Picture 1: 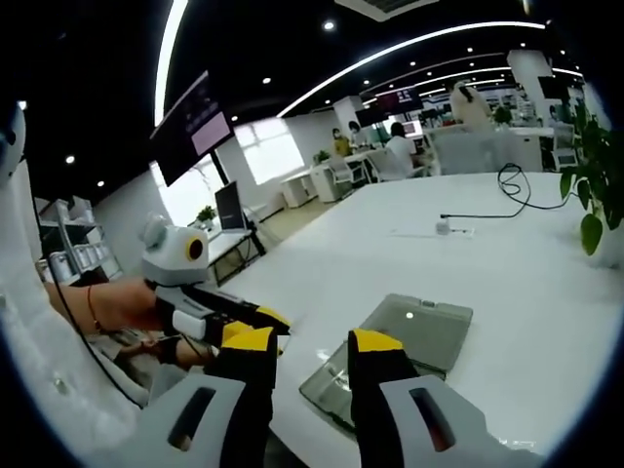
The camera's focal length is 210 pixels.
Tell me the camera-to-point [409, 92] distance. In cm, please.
about 194.4cm

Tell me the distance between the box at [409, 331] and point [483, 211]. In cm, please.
about 49.6cm

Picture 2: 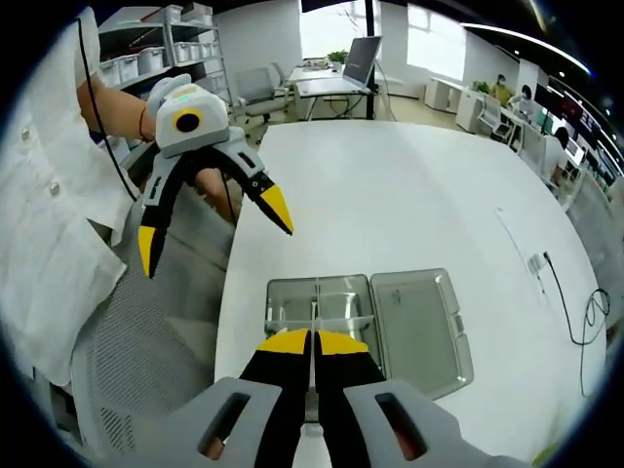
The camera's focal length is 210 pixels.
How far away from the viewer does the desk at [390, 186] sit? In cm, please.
about 40.4cm

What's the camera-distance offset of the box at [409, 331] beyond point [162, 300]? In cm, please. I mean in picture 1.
about 11.8cm

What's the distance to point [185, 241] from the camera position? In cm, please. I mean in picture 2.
about 26.5cm

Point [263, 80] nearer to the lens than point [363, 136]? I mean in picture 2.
no

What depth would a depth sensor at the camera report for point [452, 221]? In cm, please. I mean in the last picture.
about 33.4cm

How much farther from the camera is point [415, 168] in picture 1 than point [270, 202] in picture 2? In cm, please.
179.5cm

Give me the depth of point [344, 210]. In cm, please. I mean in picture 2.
about 36.6cm

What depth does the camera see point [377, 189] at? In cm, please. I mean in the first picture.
about 112.1cm

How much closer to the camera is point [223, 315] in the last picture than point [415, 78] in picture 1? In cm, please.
362.9cm

